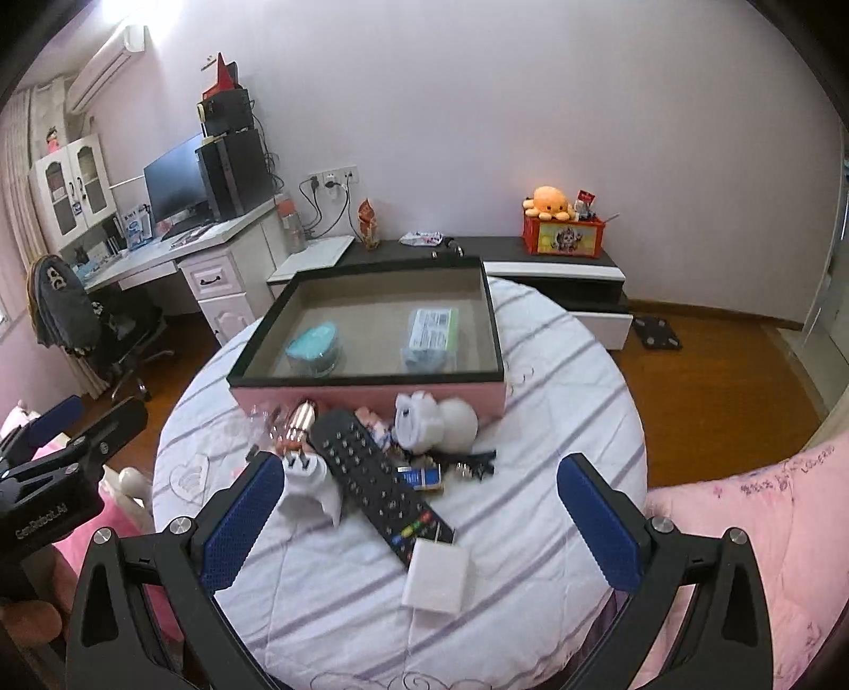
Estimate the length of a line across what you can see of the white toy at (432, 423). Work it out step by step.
Physical span ~ 7.0 cm
Opposite edges: (395, 423), (477, 423)
Span in the image = 477 - 395 = 82 px
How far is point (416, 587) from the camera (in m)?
0.177
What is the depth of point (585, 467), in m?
0.093
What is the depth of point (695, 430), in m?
0.954
